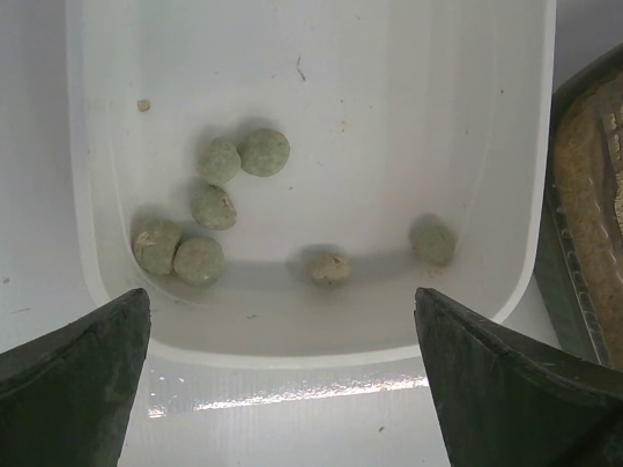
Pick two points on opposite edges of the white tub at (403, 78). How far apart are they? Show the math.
Physical size ≈ 27.5 cm
Opposite edges: (73, 166), (543, 166)
Size in pixels = 543 - 73 = 470 px
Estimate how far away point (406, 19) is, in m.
0.333
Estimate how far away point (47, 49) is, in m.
0.281
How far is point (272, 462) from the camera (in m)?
0.343
